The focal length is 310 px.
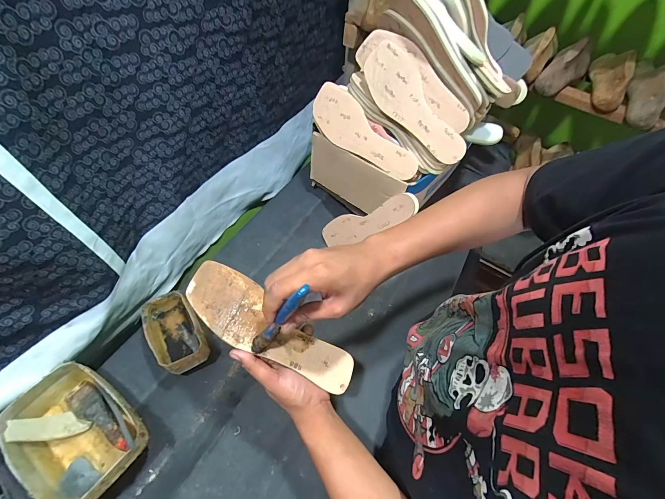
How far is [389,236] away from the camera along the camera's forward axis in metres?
0.38

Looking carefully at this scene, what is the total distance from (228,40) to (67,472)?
797mm

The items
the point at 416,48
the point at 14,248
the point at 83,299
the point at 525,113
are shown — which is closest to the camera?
the point at 14,248

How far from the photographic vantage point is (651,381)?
162mm

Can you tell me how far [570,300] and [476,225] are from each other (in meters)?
0.18

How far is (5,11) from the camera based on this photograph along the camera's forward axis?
1.225 ft

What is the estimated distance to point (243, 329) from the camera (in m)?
0.40

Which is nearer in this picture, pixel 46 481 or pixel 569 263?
pixel 569 263

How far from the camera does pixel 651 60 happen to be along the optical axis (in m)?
0.81

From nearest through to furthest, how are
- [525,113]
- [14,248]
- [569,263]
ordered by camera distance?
[569,263] → [14,248] → [525,113]

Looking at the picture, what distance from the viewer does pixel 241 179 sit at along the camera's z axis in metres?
0.94

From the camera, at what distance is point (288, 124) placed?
3.225 feet

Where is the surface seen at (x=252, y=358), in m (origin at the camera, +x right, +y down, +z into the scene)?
(-0.100, 0.137, 0.391)

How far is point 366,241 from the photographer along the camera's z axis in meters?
0.37

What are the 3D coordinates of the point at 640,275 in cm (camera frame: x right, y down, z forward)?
(18.6, 1.6, 18.9)

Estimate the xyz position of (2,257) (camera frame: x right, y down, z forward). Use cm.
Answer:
(-48.0, 1.2, 45.4)

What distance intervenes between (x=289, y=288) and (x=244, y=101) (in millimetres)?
647

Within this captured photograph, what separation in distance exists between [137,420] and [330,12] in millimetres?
1039

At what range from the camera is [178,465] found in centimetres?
49.8

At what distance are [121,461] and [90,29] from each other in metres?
0.62

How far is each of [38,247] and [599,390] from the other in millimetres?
691

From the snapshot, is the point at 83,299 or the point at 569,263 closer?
the point at 569,263

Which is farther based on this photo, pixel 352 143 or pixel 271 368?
pixel 352 143
